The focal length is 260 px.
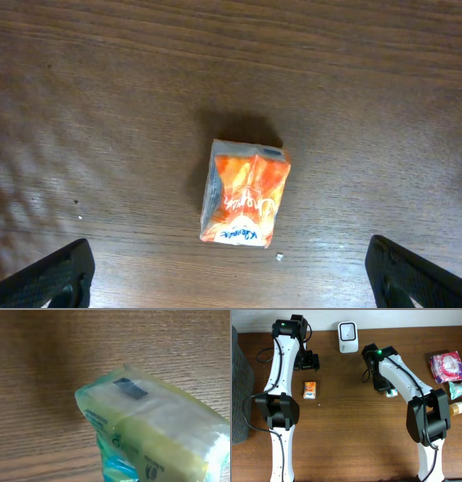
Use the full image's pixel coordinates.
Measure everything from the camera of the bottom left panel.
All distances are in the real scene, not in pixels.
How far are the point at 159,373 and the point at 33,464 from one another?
88 mm

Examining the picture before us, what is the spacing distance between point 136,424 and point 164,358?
0.082 metres

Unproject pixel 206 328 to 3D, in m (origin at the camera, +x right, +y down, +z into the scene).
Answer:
(0.055, -0.041, 0.150)

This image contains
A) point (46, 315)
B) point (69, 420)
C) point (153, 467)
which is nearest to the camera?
point (153, 467)

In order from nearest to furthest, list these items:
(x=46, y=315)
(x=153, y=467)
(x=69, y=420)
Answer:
(x=153, y=467) → (x=46, y=315) → (x=69, y=420)

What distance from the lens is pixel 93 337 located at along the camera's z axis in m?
0.139

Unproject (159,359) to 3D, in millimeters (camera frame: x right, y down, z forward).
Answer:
(26, -22, 151)

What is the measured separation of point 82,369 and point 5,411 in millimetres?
43

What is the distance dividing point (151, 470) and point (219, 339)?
11.5cm

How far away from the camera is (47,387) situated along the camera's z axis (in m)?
0.143

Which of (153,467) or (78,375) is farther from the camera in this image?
(78,375)

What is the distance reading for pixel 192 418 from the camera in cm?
7.8

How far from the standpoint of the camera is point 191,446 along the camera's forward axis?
6.9 centimetres

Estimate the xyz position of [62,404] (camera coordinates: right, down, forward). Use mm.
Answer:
(-27, 5, 148)

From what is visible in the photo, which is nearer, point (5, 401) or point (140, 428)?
point (140, 428)

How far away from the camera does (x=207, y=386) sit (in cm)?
16.5

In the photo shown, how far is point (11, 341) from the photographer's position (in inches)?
5.19

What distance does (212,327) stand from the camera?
5.94 inches

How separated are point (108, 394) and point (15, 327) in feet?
0.216

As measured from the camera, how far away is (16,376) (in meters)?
0.138

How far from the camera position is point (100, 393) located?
0.091m

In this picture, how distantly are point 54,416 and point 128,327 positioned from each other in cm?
6.3
